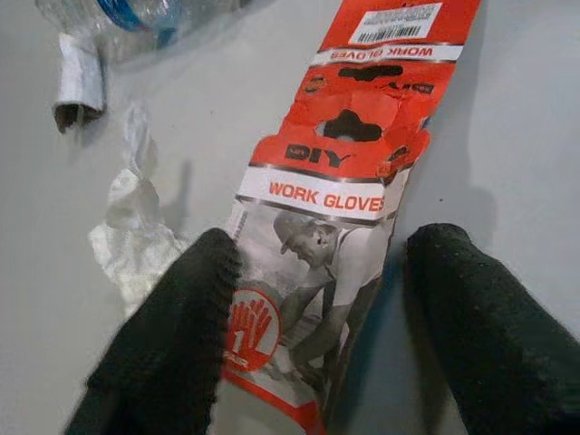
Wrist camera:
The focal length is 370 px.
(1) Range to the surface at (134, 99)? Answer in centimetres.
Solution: about 21.5 centimetres
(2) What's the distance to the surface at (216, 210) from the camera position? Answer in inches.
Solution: about 5.7 inches
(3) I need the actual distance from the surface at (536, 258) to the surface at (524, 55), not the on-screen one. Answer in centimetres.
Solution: about 6.1 centimetres
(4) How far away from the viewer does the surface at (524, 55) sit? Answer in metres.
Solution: about 0.107 metres
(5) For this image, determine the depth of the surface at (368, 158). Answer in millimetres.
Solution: about 99 millimetres
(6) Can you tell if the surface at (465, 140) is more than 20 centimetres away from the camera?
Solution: no
